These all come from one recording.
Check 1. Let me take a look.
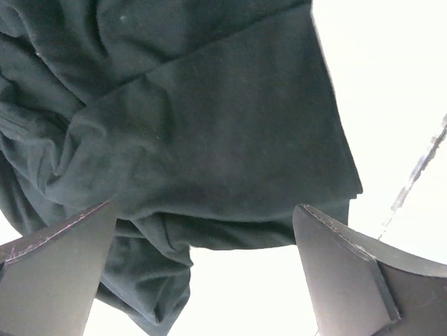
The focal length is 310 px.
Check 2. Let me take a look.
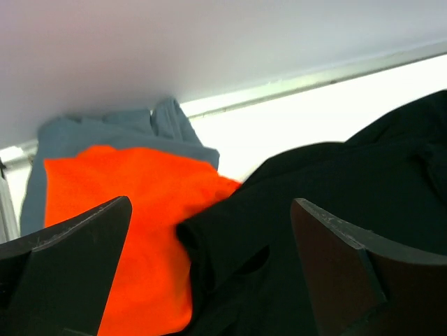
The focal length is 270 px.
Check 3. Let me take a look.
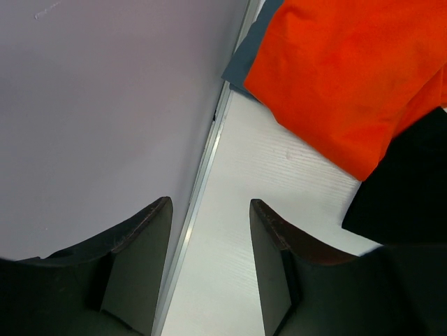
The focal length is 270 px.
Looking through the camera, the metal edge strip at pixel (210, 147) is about 0.399m away.
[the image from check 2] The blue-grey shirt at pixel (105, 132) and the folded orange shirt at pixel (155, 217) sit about 0.135m from each other.
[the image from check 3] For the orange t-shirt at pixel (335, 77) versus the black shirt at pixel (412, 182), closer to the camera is the orange t-shirt.
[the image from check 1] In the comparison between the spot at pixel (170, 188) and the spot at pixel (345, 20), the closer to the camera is the spot at pixel (345, 20).
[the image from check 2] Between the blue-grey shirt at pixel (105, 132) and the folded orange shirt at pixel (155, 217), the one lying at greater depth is the blue-grey shirt.
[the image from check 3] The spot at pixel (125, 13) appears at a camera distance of 0.208m.
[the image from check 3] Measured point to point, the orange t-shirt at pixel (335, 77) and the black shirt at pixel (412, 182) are 0.156m apart.
